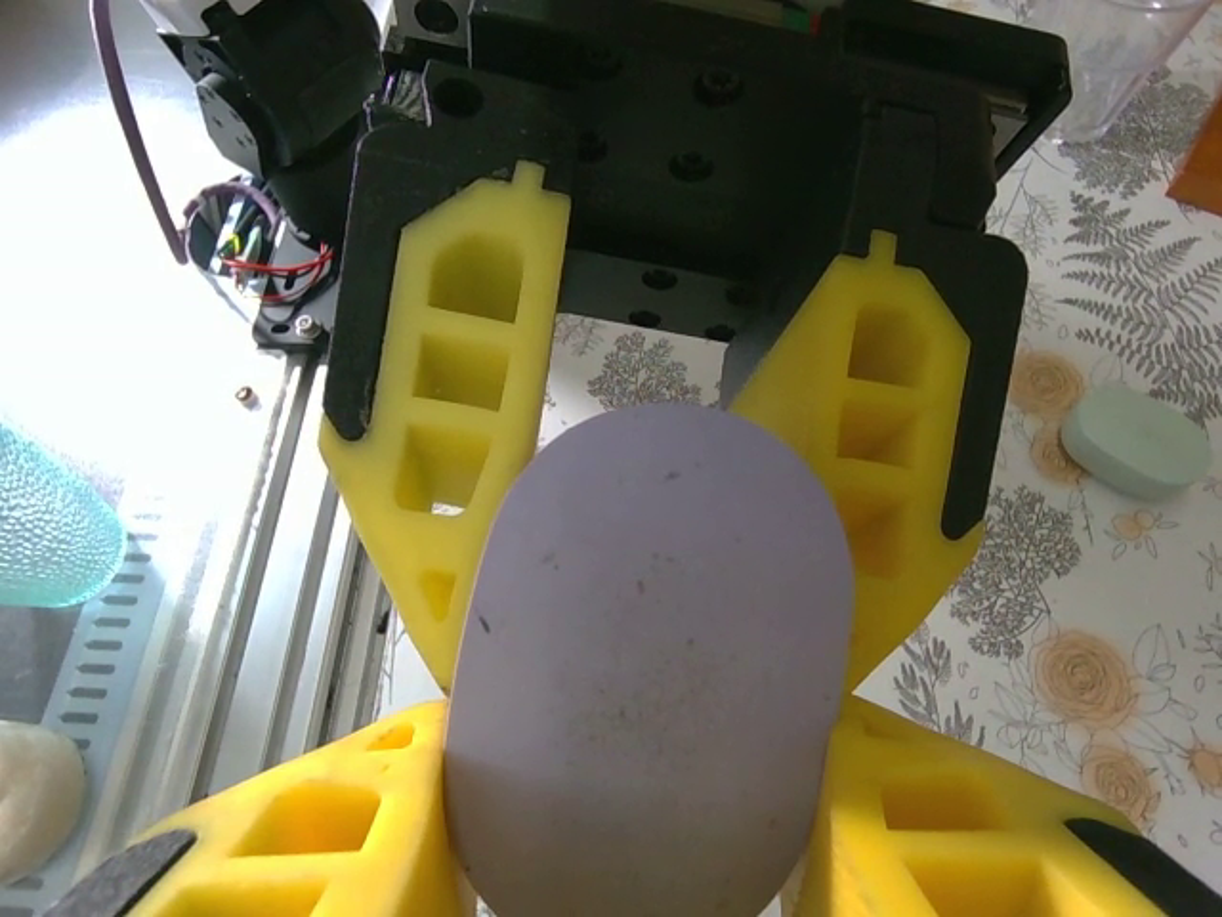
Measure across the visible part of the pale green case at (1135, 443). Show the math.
Physical size ≈ 4.6 cm
Edge pixels: (1113, 488), (1158, 400)
Size in pixels = √((1158 - 1113)² + (488 - 400)²) = 99 px
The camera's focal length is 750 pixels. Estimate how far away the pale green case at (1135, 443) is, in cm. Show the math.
Distance from the camera = focal length × physical size / size in pixels = 750 × 4.6 / 99 = 34.8 cm
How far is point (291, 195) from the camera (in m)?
0.41
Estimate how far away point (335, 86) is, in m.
0.36
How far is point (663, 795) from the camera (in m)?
0.07
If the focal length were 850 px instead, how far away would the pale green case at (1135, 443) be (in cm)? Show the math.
Distance from the camera = focal length × physical size / size in pixels = 850 × 4.6 / 99 = 39.5 cm
